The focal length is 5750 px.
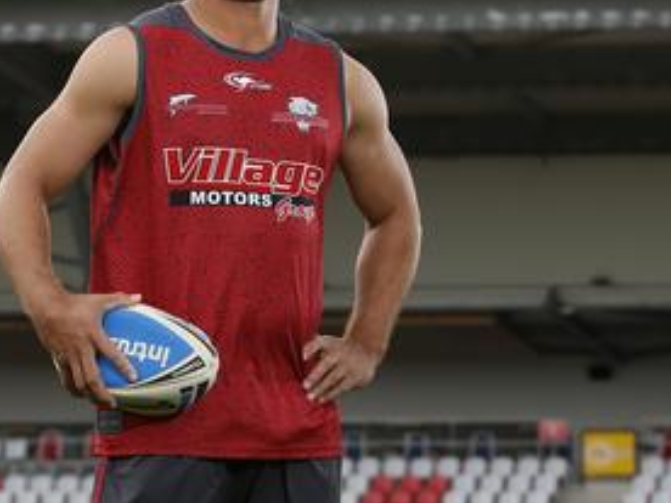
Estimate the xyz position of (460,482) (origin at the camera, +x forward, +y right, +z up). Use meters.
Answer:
(64.34, 1.40, -2.58)

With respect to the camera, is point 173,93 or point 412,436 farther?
point 412,436

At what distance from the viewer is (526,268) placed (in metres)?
71.7

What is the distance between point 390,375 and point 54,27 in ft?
58.7

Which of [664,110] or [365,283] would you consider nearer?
[365,283]

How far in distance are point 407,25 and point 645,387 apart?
17833 mm

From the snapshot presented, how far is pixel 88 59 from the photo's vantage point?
40.1 feet

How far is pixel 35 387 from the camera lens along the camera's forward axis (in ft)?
253

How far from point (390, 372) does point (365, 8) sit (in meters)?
18.5

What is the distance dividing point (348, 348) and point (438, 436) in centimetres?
6107

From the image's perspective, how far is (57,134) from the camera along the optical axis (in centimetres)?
1209

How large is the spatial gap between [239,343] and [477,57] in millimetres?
52599

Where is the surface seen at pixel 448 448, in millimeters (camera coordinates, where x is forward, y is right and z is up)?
(71810, 1411, -2459)

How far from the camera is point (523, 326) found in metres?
73.5

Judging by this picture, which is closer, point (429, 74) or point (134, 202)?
point (134, 202)

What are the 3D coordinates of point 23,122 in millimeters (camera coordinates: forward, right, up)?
(70959, -3857, 1591)

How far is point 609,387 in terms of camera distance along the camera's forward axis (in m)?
75.5

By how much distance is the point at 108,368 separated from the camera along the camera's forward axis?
38.9 feet

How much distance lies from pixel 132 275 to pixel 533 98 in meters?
57.0

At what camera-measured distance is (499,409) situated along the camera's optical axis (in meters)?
75.3

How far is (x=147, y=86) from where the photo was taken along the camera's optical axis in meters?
12.2
